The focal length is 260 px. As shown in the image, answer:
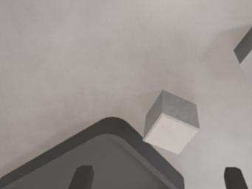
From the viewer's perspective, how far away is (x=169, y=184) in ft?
0.764

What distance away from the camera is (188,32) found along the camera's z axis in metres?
0.167

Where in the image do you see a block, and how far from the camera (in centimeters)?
[171, 122], 17.6 centimeters

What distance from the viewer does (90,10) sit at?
16.9cm

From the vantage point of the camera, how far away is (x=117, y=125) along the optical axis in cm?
21.3

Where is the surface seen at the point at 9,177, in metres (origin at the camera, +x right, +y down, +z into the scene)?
(-0.113, 0.081, 0.274)

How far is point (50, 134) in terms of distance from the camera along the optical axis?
0.244 m

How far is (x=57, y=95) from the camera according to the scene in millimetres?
215

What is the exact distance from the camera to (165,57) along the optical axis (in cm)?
18.1

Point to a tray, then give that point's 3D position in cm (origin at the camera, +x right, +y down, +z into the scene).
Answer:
(112,185), at (-1.2, 9.4, 27.3)

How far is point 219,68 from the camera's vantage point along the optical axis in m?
0.180
